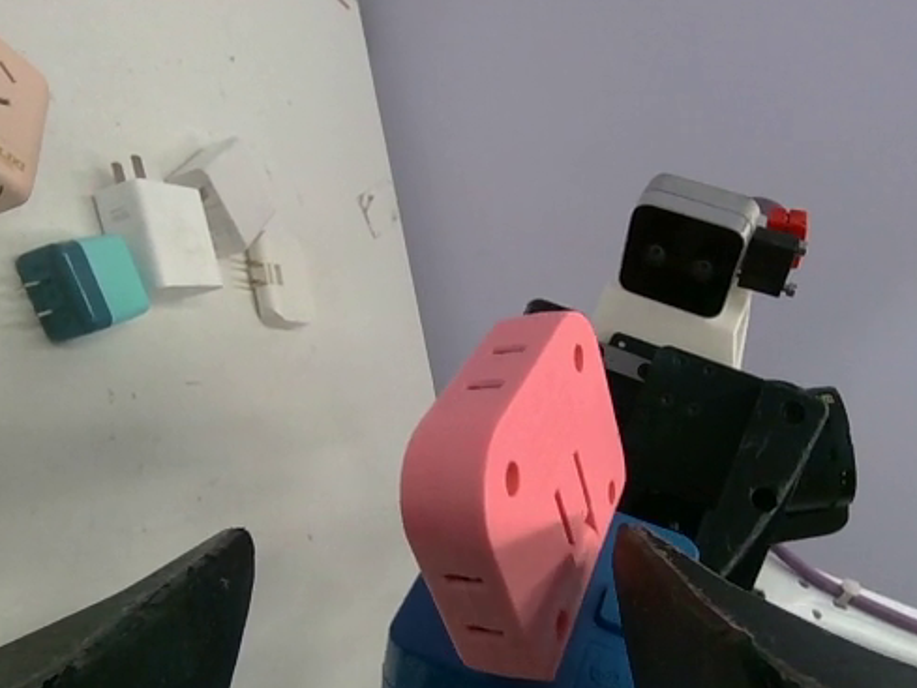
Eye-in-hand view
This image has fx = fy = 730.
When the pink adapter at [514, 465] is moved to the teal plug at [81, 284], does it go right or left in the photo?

Left

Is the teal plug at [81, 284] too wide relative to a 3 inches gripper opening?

No

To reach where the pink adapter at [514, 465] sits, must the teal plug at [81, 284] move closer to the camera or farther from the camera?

Closer

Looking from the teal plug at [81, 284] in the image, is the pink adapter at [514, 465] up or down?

Down

